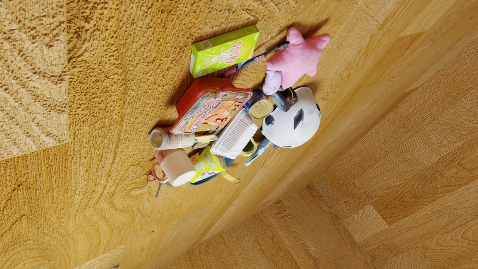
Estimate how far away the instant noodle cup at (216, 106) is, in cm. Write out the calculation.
Endpoints: (224, 78), (176, 134)
True size: about 18.1 cm
Size in pixels = sqrt((224 - 176)^2 + (134 - 78)^2) = 74 px
Focal length: about 340 px
Distance = focal length * true size / size in pixels = 340 * 18.1 / 74 = 83.2 cm
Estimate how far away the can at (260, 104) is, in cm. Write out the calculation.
Endpoints: (252, 89), (271, 111)
True size: about 9.1 cm
Size in pixels = sqrt((271 - 252)^2 + (111 - 89)^2) = 29 px
Distance = focal length * true size / size in pixels = 340 * 9.1 / 29 = 106.7 cm
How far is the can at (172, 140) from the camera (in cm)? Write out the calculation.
Endpoints: (149, 138), (195, 138)
True size: about 12.0 cm
Size in pixels = 195 - 149 = 46 px
Distance = focal length * true size / size in pixels = 340 * 12.0 / 46 = 88.7 cm
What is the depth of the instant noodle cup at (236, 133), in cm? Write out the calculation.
Endpoints: (245, 108), (211, 153)
True size: about 17.9 cm
Size in pixels = sqrt((245 - 211)^2 + (153 - 108)^2) = 56 px
Distance = focal length * true size / size in pixels = 340 * 17.9 / 56 = 108.7 cm
